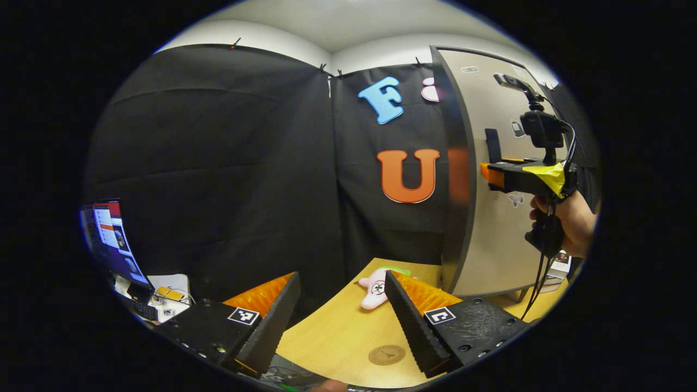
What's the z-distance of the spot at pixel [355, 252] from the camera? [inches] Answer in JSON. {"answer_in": 39.2}
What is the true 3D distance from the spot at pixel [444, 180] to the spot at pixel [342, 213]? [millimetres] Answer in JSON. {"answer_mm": 570}
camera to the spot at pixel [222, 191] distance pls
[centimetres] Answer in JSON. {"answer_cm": 54.7}
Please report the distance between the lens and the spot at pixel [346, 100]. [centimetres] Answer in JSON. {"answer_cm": 87.1}
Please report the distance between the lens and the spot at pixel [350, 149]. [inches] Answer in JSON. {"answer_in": 35.0}
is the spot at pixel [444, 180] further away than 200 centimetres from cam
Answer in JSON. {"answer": false}
